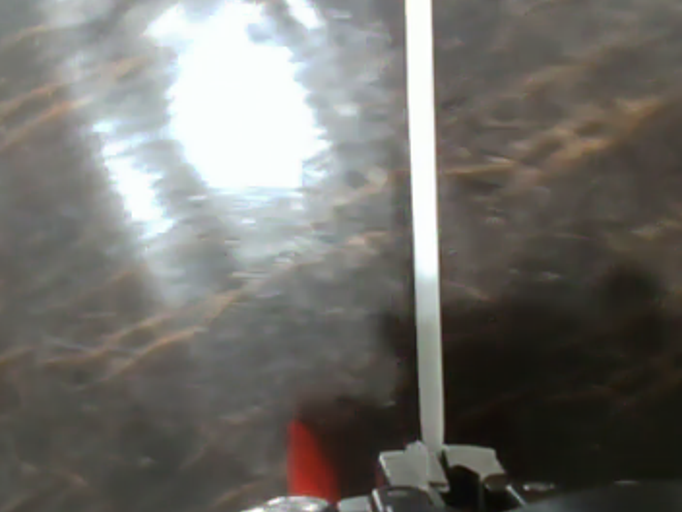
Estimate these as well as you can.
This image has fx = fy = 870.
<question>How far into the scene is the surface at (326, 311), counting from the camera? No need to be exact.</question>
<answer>About 0.51 metres.</answer>
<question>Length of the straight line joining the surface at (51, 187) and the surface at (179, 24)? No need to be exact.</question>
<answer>~0.12 metres</answer>
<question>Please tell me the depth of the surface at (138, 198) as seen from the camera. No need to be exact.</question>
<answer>Close to 0.50 metres.</answer>
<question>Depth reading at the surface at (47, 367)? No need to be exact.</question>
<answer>Estimated at 0.50 metres.</answer>
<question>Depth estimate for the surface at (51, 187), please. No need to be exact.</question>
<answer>Around 0.50 metres.</answer>
